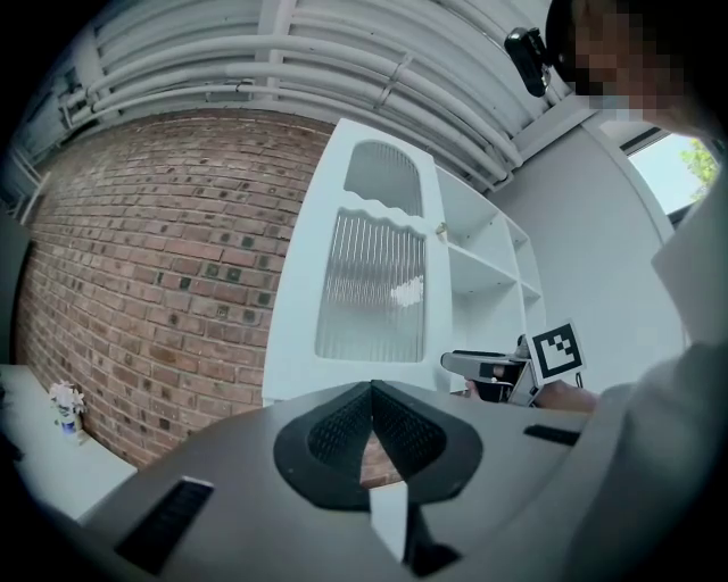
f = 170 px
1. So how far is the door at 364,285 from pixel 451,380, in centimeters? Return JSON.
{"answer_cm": 22.9}
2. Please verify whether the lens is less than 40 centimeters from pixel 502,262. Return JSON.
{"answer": false}
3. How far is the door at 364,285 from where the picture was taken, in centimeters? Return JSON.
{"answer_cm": 27.1}
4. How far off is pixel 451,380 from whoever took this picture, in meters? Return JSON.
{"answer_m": 0.271}
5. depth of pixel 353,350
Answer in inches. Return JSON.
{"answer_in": 9.4}
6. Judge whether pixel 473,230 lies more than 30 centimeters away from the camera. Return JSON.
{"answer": true}
